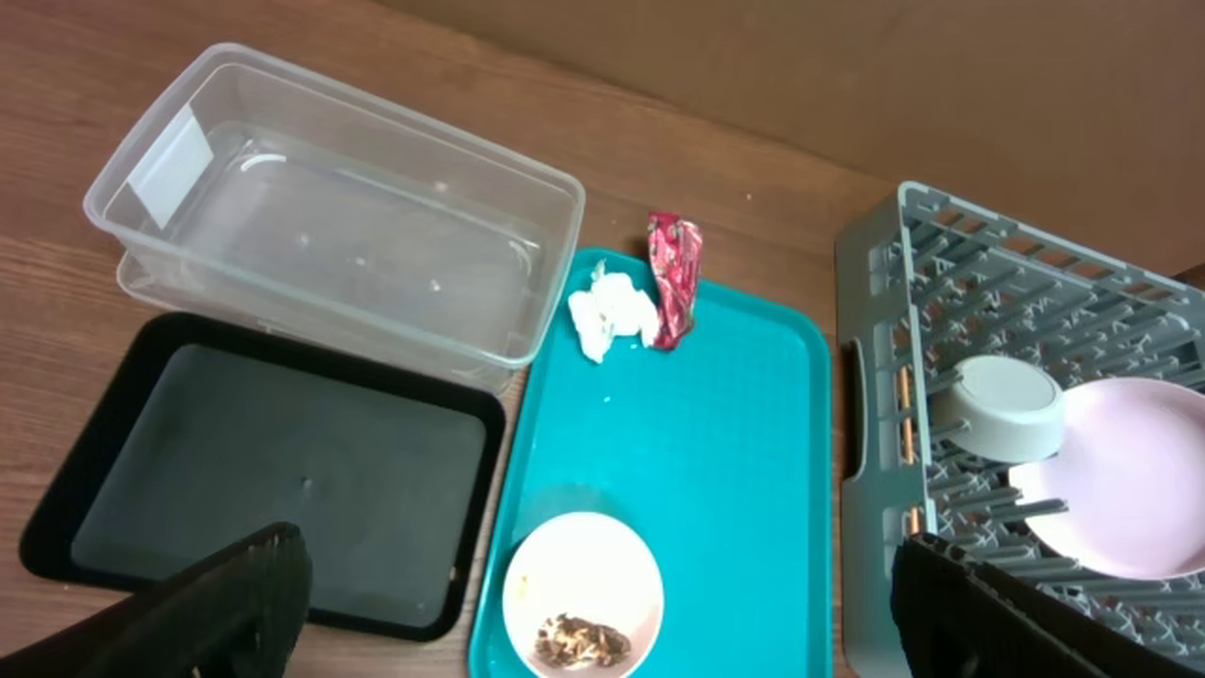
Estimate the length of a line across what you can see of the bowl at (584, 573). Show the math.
Real size ≈ 12.1 cm
Opposite edges: (503, 595), (663, 595)
Size in the image = 663 − 503 = 160 px
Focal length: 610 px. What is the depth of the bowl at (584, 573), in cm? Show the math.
Distance from the camera = focal length × real size / size in the image = 610 × 12.1 / 160 = 46.1 cm
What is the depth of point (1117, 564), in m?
0.540
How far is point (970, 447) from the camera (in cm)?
58.6
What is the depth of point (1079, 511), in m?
0.575
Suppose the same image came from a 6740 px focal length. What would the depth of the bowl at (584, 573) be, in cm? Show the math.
Distance from the camera = focal length × real size / size in the image = 6740 × 12.1 / 160 = 509.7 cm
